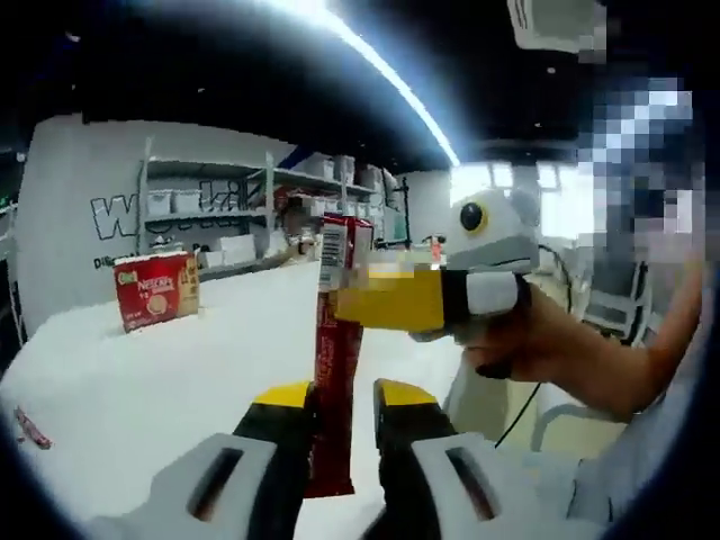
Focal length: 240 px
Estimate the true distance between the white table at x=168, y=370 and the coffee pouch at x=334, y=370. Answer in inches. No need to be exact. 14 inches
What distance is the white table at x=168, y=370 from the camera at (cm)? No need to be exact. 27 centimetres
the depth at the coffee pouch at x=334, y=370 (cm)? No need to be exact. 10 centimetres
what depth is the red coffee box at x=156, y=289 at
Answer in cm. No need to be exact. 45 centimetres
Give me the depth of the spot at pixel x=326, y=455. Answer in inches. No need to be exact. 4 inches
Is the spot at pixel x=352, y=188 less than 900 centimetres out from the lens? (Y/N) Y
